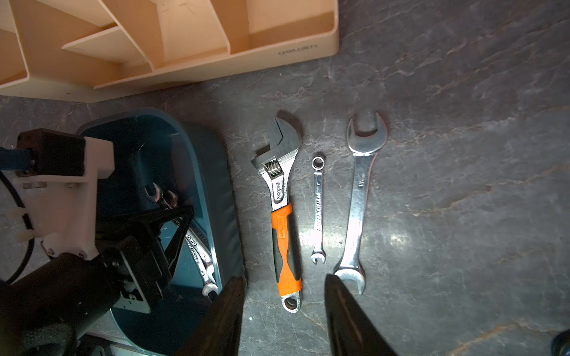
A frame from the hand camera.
Prompt: What depth would a depth sensor at the camera report for the spot at (91, 252)? Report lengths in inches. Just the number.
Response: 6.2

Prompt: What distance separates the spot at (304, 59) from the camera? Report lengths in inches. Just the number.
Response: 7.2

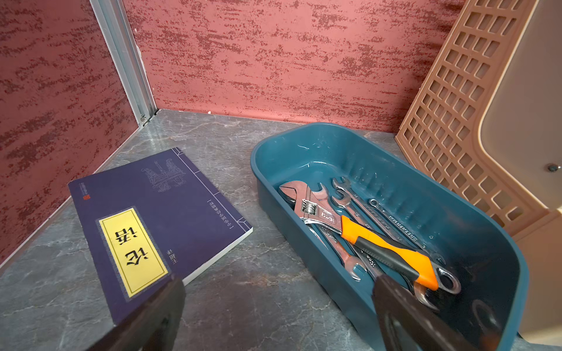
Prompt: What depth would a depth sensor at the camera report for the spot at (234, 251)? Report lengths in inches. Just the number.
Response: 8.3

Prompt: What distance separates the spot at (75, 206) from the camera? Report lengths in inches. Just the number.
Response: 8.2

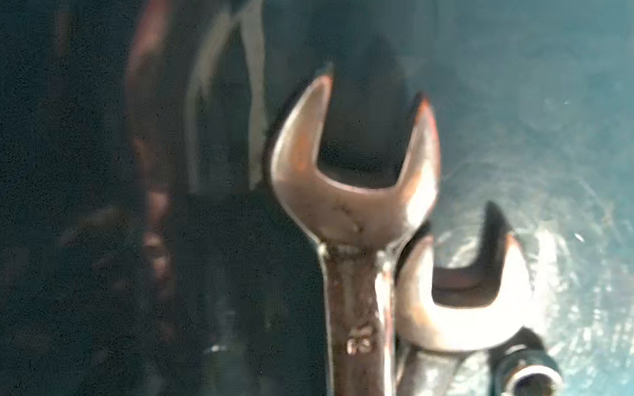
Prompt: What depth would a depth sensor at the camera report for the spot at (578, 299)? Report lengths in inches. Just the number.
Response: 3.3

Prompt: What distance separates the spot at (566, 261) from the camera? Report lengths in inches. Just the number.
Response: 3.2

